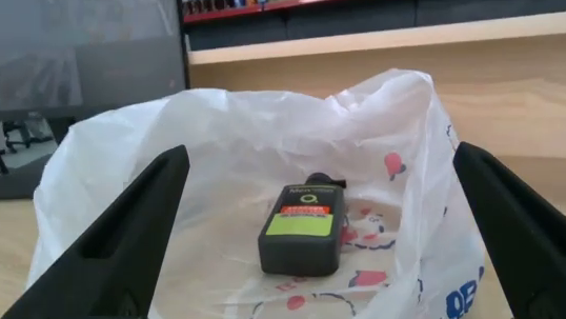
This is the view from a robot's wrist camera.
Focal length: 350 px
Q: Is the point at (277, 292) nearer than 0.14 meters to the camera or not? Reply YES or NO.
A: NO
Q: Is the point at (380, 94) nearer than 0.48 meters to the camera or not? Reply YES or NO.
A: YES
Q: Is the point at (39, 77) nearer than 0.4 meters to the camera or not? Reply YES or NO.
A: NO
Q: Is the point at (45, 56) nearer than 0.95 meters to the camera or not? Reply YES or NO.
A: YES
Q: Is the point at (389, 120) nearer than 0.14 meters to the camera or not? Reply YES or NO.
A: NO
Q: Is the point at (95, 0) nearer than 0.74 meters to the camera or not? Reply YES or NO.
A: YES
